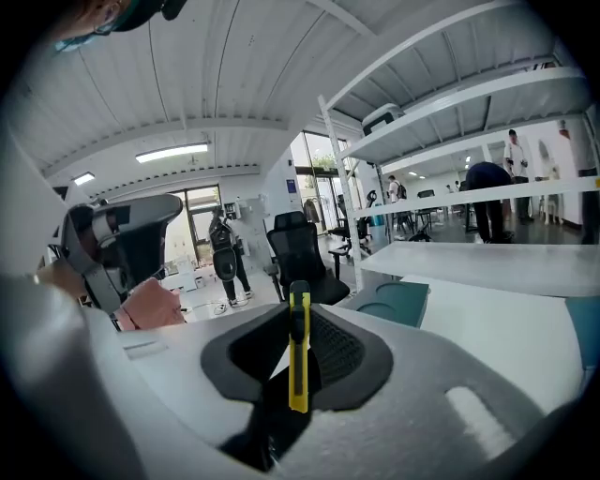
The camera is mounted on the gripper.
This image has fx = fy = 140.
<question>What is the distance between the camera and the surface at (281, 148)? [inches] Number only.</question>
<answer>101.0</answer>
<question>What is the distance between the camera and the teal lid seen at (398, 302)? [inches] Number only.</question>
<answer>9.4</answer>
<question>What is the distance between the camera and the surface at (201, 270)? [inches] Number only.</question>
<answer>115.1</answer>
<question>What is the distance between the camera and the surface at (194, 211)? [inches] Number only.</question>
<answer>122.5</answer>
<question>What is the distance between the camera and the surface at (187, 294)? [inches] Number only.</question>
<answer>95.4</answer>
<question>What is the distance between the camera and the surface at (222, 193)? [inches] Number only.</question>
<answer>125.9</answer>
